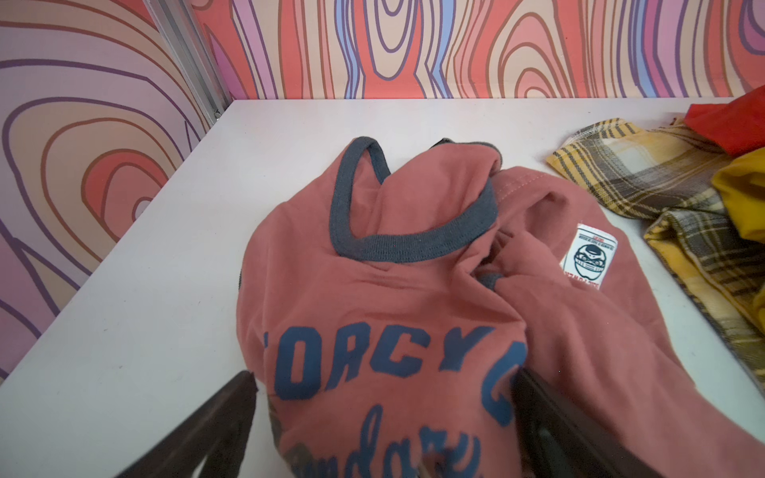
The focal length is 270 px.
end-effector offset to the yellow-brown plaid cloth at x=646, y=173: 25 centimeters right, 2 centimeters up, 18 centimeters forward
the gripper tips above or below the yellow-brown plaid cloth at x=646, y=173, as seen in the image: below
